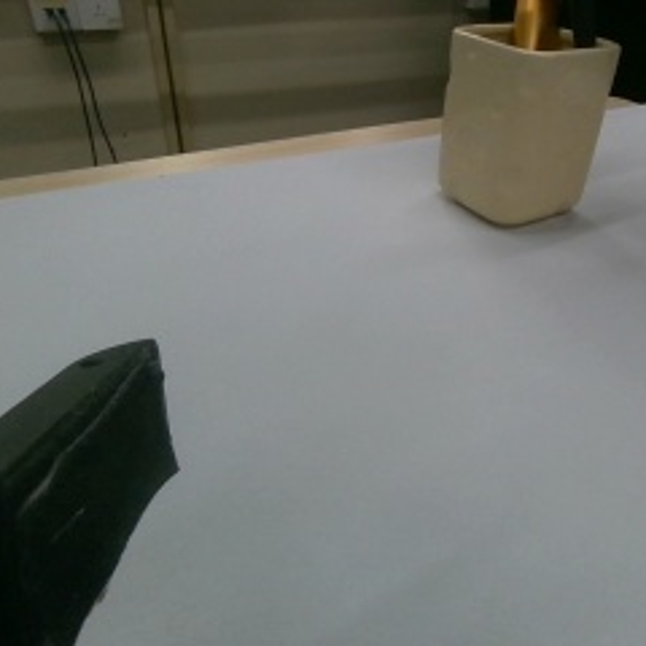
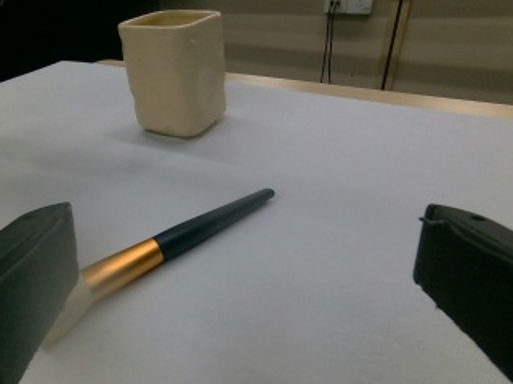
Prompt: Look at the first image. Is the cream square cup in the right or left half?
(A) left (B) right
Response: (B)

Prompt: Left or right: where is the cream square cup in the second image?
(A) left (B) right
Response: (A)

